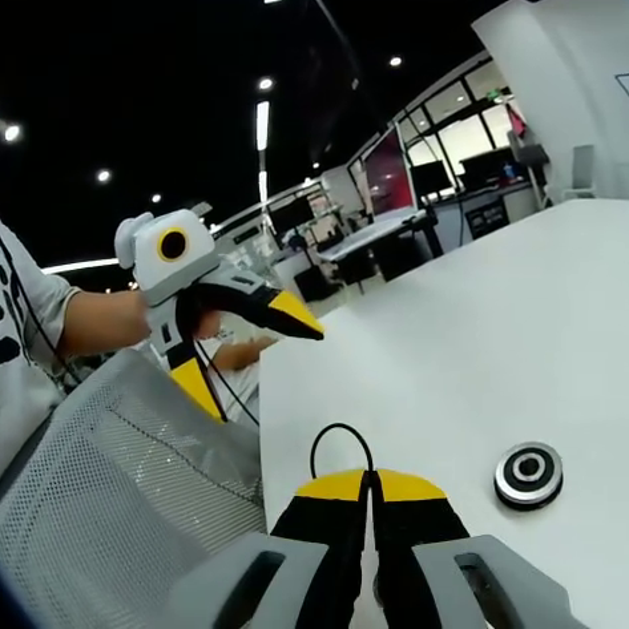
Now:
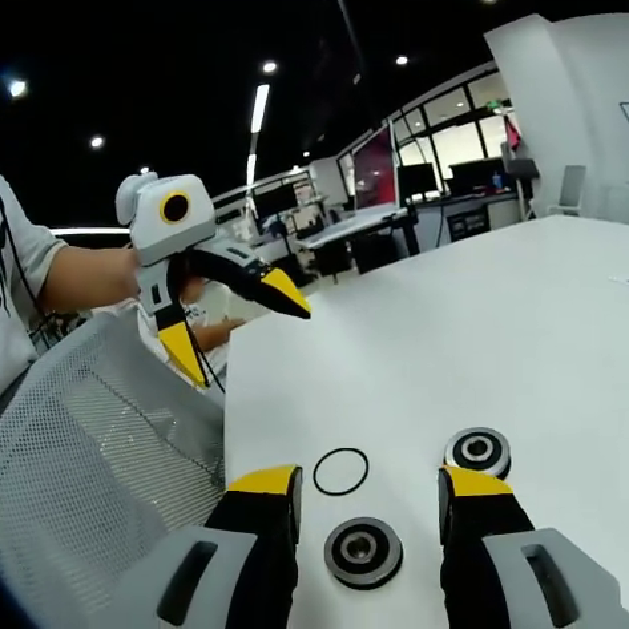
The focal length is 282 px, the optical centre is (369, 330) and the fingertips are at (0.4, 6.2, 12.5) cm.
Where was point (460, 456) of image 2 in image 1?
[512, 477]
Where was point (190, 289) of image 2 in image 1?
[205, 320]
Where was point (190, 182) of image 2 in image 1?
[185, 217]
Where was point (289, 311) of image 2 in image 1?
[301, 334]
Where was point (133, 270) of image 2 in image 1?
[143, 311]
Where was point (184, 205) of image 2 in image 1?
[181, 241]
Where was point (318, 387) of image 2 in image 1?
[352, 406]
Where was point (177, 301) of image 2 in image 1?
[189, 336]
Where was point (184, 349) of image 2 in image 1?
[197, 386]
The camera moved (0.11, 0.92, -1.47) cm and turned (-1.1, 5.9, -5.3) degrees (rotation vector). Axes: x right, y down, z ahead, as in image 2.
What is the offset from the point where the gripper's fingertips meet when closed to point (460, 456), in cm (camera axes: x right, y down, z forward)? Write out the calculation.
In image 1: (512, 477)
Lens distortion: too large to triangulate
Depth ≈ 15.3 cm
Right of the camera ≈ 5.5 cm
Down from the camera ≈ 7.7 cm
From the fingertips = (right, down, depth) - fingertips = (5.5, 7.7, 15.3) - (0.4, 6.2, 12.5) = (5.1, 1.5, 2.8) cm
Between the fingers? no
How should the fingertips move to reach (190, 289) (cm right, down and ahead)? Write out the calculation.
In image 1: (205, 320)
Lens distortion: too large to triangulate
Depth ≈ 23.5 cm
Right of the camera ≈ -17.6 cm
Down from the camera ≈ -4.0 cm
From the fingertips = (right, down, depth) - fingertips = (-17.6, -4.0, 23.5) - (0.4, 6.2, 12.5) = (-18.0, -10.2, 11.0) cm
Between the fingers? no
